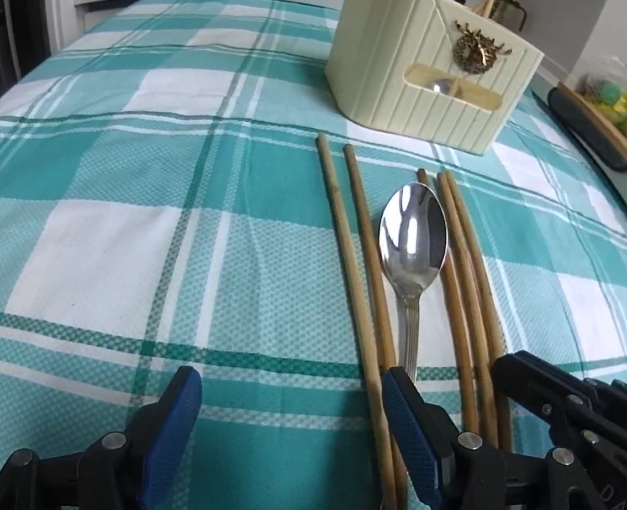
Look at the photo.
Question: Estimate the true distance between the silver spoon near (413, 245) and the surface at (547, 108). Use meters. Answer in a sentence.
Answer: As the crow flies, the silver spoon near (413, 245) to the surface at (547, 108) is 0.68 meters.

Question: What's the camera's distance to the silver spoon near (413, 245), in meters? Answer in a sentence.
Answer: The z-distance from the camera to the silver spoon near (413, 245) is 0.17 meters.

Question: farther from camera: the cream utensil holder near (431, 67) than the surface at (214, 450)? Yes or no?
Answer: yes

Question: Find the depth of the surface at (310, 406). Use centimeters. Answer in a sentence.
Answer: In this image, the depth of the surface at (310, 406) is roughly 12 centimeters.

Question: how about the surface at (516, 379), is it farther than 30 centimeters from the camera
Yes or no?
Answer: no

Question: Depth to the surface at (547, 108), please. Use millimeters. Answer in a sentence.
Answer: In camera coordinates, the surface at (547, 108) has a depth of 562 millimeters.

